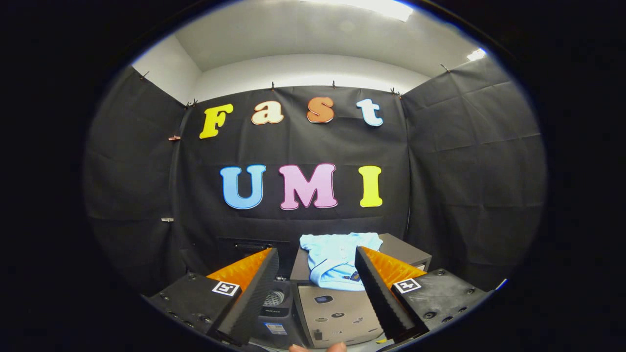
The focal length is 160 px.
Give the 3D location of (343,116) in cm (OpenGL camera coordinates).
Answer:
(18.6, 55.6, -106.4)

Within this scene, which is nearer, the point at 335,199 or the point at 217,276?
the point at 217,276

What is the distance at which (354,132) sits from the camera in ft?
3.429

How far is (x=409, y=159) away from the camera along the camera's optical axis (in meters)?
1.027

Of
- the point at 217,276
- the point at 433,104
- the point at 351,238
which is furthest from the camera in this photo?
the point at 433,104

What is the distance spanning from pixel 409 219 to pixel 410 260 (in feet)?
2.474

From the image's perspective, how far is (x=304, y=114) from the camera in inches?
41.13

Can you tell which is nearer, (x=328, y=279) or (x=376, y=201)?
(x=328, y=279)

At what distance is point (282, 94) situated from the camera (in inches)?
41.74

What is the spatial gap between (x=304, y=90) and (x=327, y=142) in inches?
23.16

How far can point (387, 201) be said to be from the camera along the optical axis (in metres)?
0.972

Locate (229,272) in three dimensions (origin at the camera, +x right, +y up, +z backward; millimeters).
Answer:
(-65, -75, -86)

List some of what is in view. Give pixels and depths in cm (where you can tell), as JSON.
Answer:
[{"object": "light blue polo shirt", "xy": [337, 259], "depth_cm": 37.0}, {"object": "washing machine lid", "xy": [337, 313]}]

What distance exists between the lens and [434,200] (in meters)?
0.789

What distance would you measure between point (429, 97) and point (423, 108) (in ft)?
0.448

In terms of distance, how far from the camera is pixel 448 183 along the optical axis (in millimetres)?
702

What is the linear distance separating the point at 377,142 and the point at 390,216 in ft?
1.934

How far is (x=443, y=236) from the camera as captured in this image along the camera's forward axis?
66.8 centimetres
